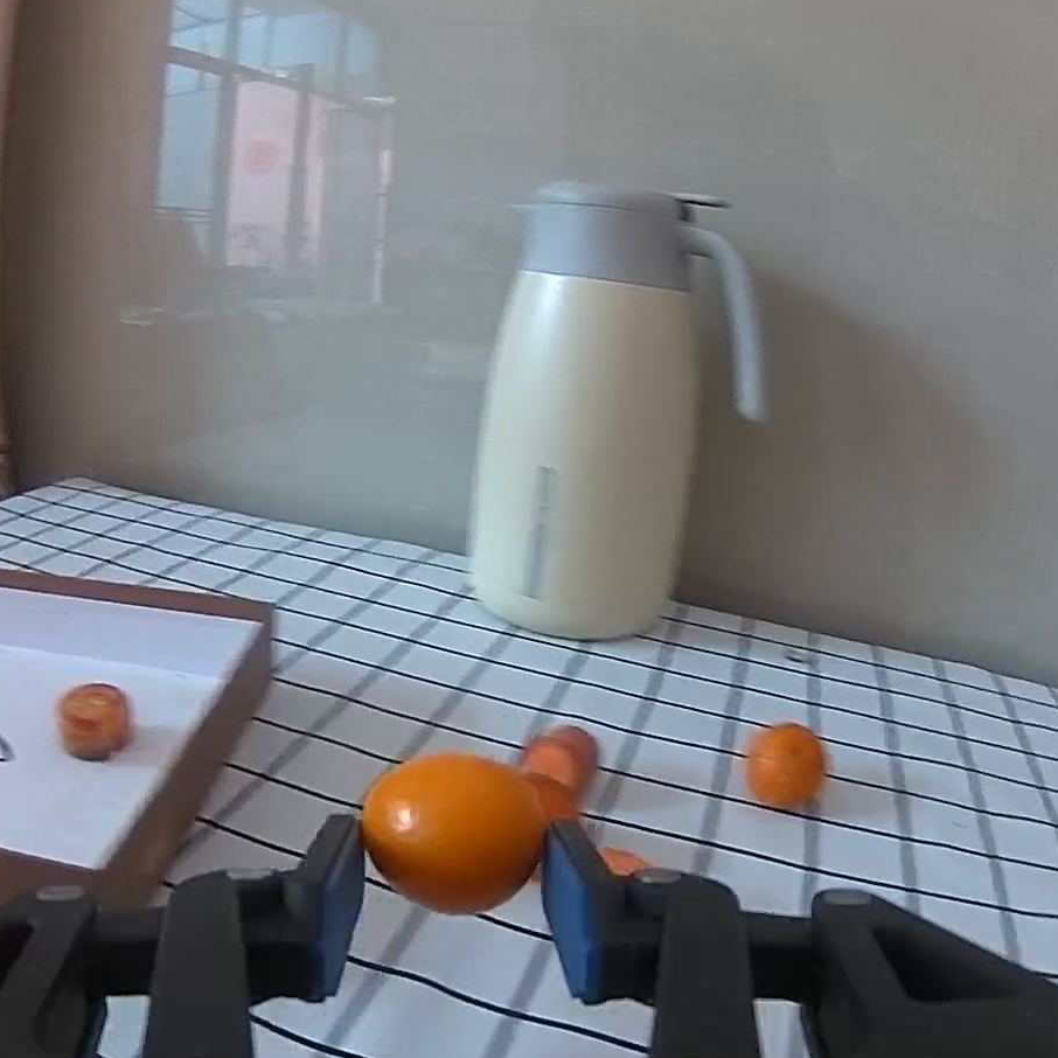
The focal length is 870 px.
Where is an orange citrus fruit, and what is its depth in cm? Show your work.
Location: (459, 833)
Edges: (430, 909), (471, 754)
Size in pixels = sqrt((471 - 430)^2 + (909 - 754)^2) = 160 px
True size ≈ 2.7 cm
Depth = focal length * true size / size in pixels = 870 * 2.7 / 160 = 14.7 cm
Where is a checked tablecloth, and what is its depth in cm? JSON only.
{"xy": [1002, 891], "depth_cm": 32.6}
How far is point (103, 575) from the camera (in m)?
0.572
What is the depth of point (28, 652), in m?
0.451
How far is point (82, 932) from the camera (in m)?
0.081
